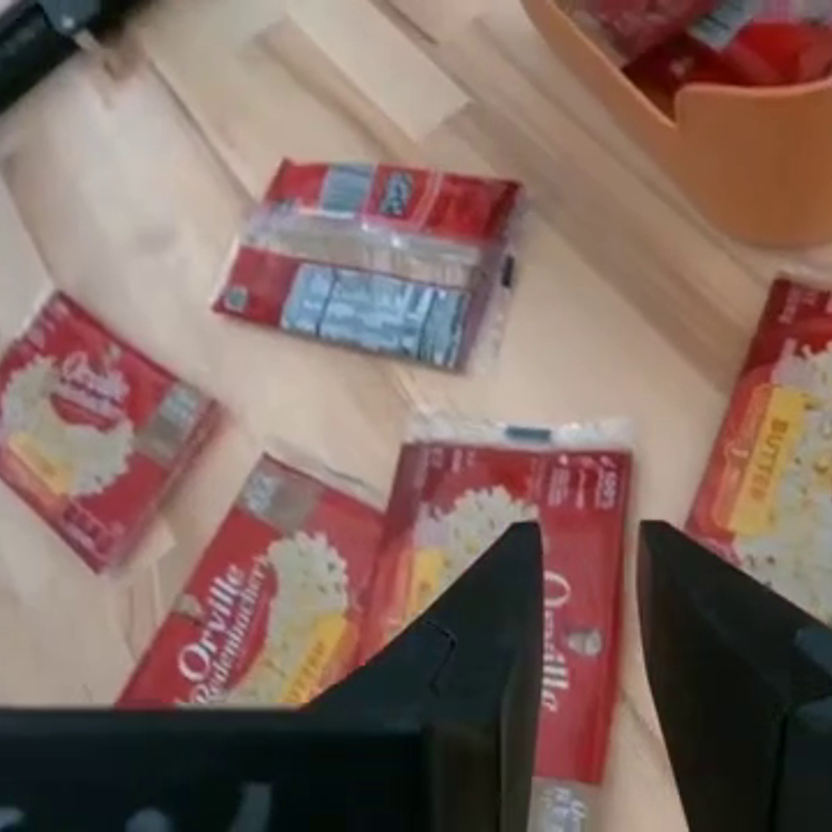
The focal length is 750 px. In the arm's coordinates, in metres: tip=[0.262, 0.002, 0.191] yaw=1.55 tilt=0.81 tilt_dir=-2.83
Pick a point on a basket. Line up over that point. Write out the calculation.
Basket: at (791, 158)
Spot straight below the gripper: (723, 661)
Offset right in the picture ~ 0.046 m
Offset up in the picture ~ 0.163 m
Picture right, in the arm's axes = (cos(yaw), sin(yaw)) = (cos(1.55), sin(1.55)) = (0.021, 1.000)
Picture up, in the arm's axes = (-sin(yaw), cos(yaw)) = (-1.000, 0.021)
Move = offset right * picture right + offset up * picture up = 0.046 * (0.021, 1.000) + 0.163 * (-1.000, 0.021) = (-0.162, 0.049) m
Goal = tip + move = (0.262, 0.002) + (-0.162, 0.049) = (0.100, 0.051) m
Length of the move = sqrt((-0.162)**2 + 0.049**2) = 0.169 m
Lined up before the move (within 0.02 m)? 0.169 >= 0.02, so no
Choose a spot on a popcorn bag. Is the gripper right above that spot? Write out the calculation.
Popcorn bag: at (86, 426)
Spot straight below the gripper: (723, 661)
Offset right in the picture ~ -0.329 m
Offset up in the picture ~ 0.127 m
Picture right, in the arm's axes = (cos(yaw), sin(yaw)) = (cos(1.55), sin(1.55)) = (0.021, 1.000)
Picture up, in the arm's axes = (-sin(yaw), cos(yaw)) = (-1.000, 0.021)
Move = offset right * picture right + offset up * picture up = -0.329 * (0.021, 1.000) + 0.127 * (-1.000, 0.021) = (-0.134, -0.326) m
Goal = tip + move = (0.262, 0.002) + (-0.134, -0.326) = (0.128, -0.324) m
Length of the move = sqrt((-0.134)**2 + (-0.326)**2) = 0.352 m
Lined up (within 0.02 m)? 0.352 >= 0.02, so no
